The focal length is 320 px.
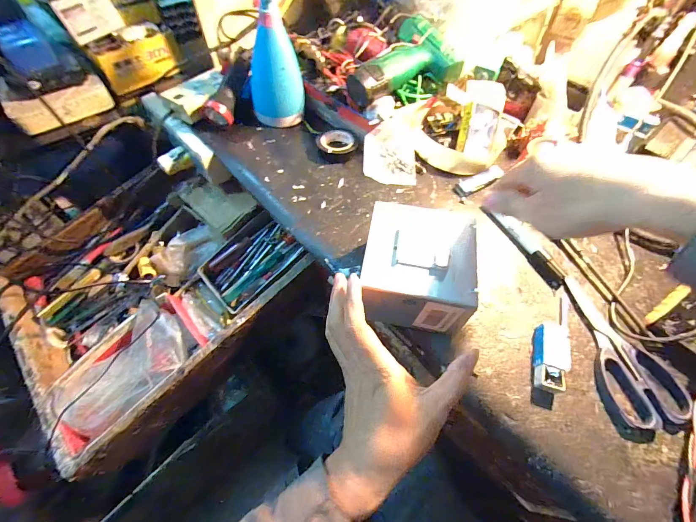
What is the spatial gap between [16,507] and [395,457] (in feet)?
2.424

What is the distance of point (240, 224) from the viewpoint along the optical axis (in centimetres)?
53.6

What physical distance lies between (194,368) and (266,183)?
11.01 inches

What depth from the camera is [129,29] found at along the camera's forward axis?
0.548 metres

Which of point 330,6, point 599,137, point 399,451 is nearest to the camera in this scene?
point 399,451

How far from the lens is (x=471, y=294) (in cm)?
29.8

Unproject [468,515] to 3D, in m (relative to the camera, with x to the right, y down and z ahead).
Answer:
(0.157, 0.330, 0.422)

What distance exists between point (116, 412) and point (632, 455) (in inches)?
23.88

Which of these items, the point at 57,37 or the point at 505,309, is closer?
the point at 505,309

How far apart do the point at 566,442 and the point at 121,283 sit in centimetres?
61.1

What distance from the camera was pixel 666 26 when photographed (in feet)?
1.581

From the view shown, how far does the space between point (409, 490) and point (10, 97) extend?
33.36 inches

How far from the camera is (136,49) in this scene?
1.855ft

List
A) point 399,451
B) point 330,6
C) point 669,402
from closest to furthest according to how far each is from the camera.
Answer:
1. point 399,451
2. point 669,402
3. point 330,6

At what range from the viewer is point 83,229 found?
59.4 centimetres

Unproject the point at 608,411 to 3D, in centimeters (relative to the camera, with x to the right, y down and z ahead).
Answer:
(25.9, 15.0, 32.2)

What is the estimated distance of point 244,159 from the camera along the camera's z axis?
1.643 ft

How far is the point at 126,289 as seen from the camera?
20.57 inches

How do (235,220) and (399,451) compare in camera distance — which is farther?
(235,220)

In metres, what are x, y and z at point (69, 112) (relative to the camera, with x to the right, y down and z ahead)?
(-0.431, -0.230, 0.504)

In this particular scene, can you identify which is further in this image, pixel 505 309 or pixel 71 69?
pixel 71 69

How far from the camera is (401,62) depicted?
18.33 inches

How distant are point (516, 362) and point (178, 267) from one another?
52.3 cm
